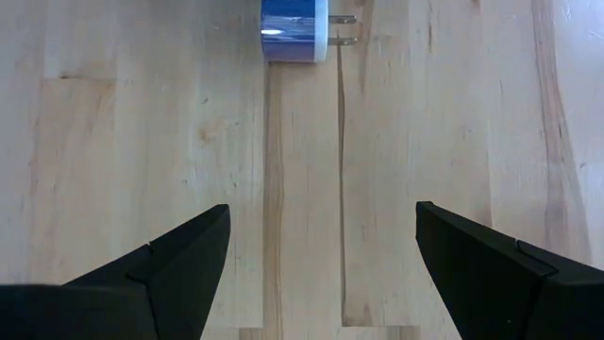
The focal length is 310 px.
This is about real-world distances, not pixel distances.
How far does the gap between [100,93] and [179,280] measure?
15.9cm

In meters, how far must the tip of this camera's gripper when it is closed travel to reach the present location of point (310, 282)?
0.078

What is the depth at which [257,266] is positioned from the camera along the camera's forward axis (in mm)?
172

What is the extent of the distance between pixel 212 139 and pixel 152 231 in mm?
63

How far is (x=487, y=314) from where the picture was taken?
73 mm

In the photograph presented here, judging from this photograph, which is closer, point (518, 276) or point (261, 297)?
point (518, 276)

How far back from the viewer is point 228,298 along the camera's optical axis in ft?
0.561

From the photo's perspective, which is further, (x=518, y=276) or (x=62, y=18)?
(x=62, y=18)

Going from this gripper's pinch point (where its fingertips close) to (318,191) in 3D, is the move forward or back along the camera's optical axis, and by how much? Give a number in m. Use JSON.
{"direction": "forward", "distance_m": 0.067}

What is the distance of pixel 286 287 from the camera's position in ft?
0.563

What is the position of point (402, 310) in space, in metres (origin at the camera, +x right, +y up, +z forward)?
(0.057, -0.080, 0.171)

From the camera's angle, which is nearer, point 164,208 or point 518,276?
point 518,276

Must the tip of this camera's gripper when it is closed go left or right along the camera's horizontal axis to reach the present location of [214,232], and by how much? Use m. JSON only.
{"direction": "left", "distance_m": 0.036}

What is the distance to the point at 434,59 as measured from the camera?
18.3cm

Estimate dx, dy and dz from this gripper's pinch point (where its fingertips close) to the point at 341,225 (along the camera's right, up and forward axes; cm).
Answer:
(1.2, -1.4, 6.5)

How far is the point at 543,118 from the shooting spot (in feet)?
0.591

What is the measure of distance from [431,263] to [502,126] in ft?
0.416

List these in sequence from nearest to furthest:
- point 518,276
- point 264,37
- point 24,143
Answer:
1. point 518,276
2. point 264,37
3. point 24,143

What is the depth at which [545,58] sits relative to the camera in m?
0.183

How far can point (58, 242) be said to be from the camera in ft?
0.567

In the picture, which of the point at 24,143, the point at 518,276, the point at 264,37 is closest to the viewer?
the point at 518,276

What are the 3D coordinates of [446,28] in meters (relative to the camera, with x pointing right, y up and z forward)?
(0.089, 0.084, 0.184)

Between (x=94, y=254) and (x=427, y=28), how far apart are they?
23.5 cm

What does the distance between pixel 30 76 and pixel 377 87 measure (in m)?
0.206

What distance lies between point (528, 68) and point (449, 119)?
0.059 m

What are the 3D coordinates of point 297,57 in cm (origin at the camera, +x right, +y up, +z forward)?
(-0.2, 5.9, 16.6)

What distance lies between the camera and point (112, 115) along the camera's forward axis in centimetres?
17.9
